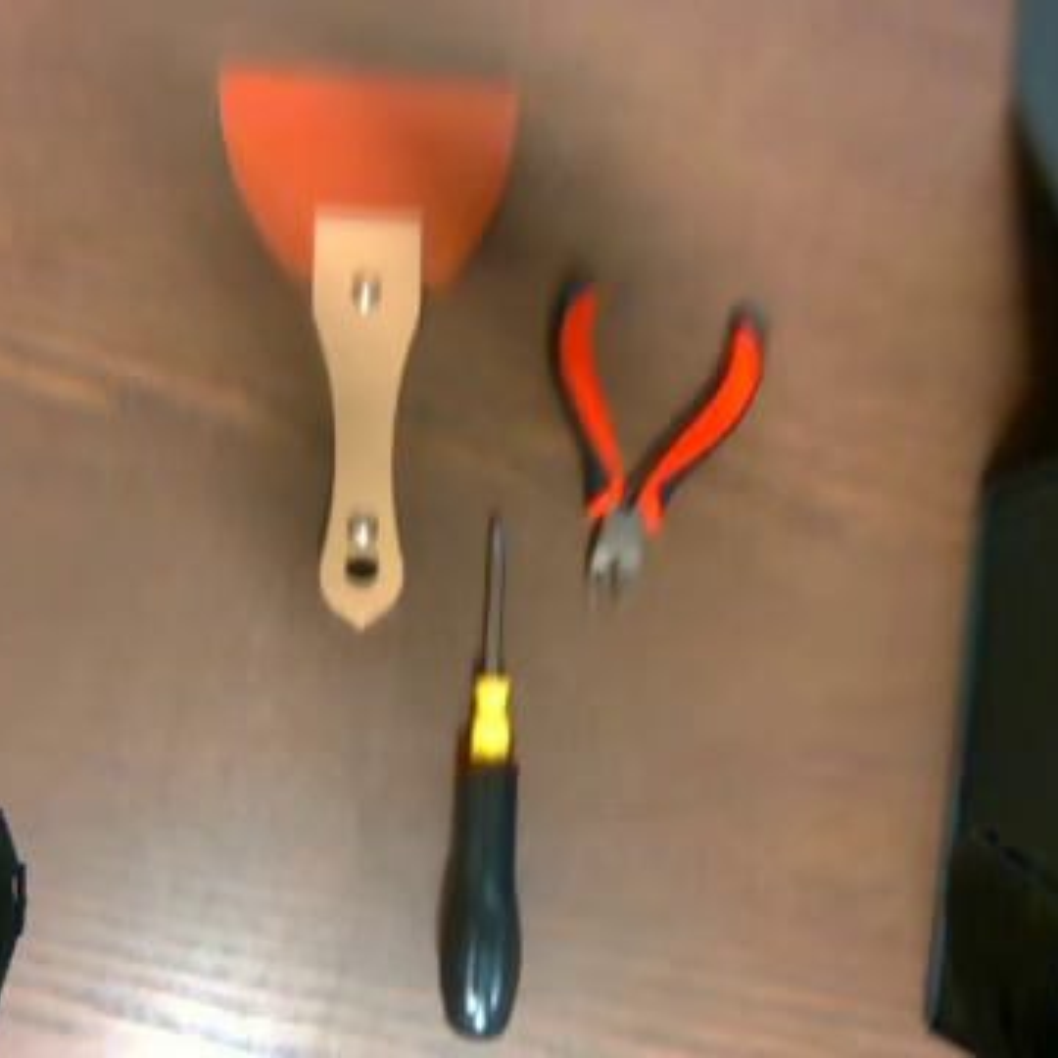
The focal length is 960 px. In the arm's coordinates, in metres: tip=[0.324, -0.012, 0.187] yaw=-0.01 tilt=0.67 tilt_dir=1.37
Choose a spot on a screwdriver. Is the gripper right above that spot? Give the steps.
Screwdriver: at (477, 953)
Where the gripper would land: (384, 772)
Error right in the picture ≈ 0.027 m
Error up in the picture ≈ -0.049 m
Picture right, in the arm's axes = (cos(yaw), sin(yaw)) = (cos(-0.01), sin(-0.01)) = (1.000, -0.010)
Picture up, in the arm's axes = (-sin(yaw), cos(yaw)) = (0.010, 1.000)
Move = error right × picture right + error up × picture up = 0.027 × (1.000, -0.010) + (-0.049) × (0.010, 1.000) = (0.027, -0.049) m
Target = tip + move = (0.324, -0.012) + (0.027, -0.049) = (0.351, -0.061) m
Distance to move = √(0.027² + (-0.049)²) = 0.056 m
Lined up (within 0.02 m)? 0.056 ≥ 0.02, so no
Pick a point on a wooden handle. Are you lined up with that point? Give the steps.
Wooden handle: at (368, 245)
Where the gripper would land: (384, 772)
Error right in the picture ≈ -0.011 m
Error up in the picture ≈ 0.162 m
Picture right, in the arm's axes = (cos(yaw), sin(yaw)) = (cos(-0.01), sin(-0.01)) = (1.000, -0.010)
Picture up, in the arm's axes = (-sin(yaw), cos(yaw)) = (0.010, 1.000)
Move = error right × picture right + error up × picture up = -0.011 × (1.000, -0.010) + 0.162 × (0.010, 1.000) = (-0.009, 0.162) m
Target = tip + move = (0.324, -0.012) + (-0.009, 0.162) = (0.315, 0.150) m
Distance to move = √((-0.009)² + 0.162²) = 0.162 m
Lined up (within 0.02 m)? 0.162 ≥ 0.02, so no
